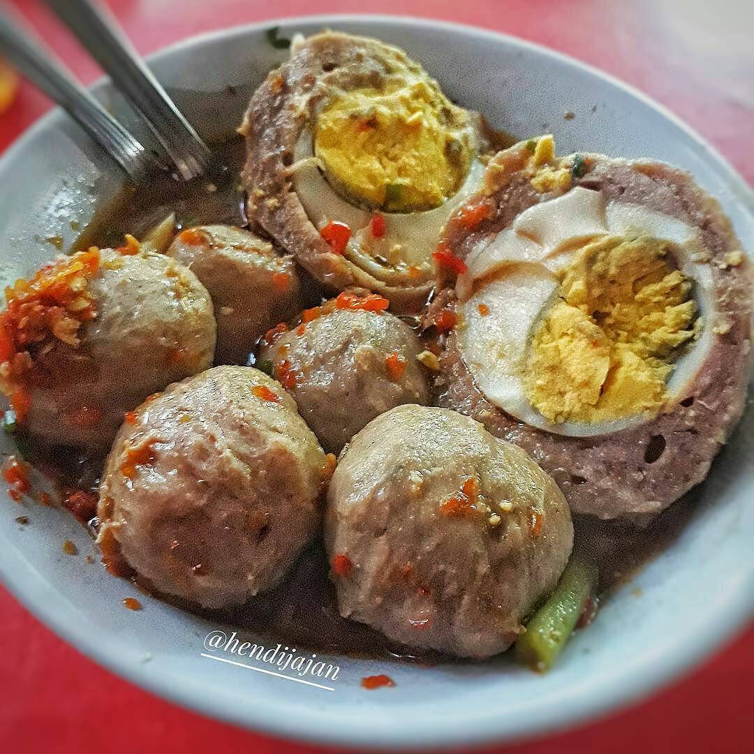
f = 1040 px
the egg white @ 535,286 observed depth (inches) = 8.2
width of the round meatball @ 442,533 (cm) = 4.3
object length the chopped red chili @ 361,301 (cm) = 1.1
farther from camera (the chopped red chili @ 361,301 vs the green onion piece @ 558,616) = chopped red chili
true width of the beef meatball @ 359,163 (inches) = 2.5
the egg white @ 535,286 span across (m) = 0.047
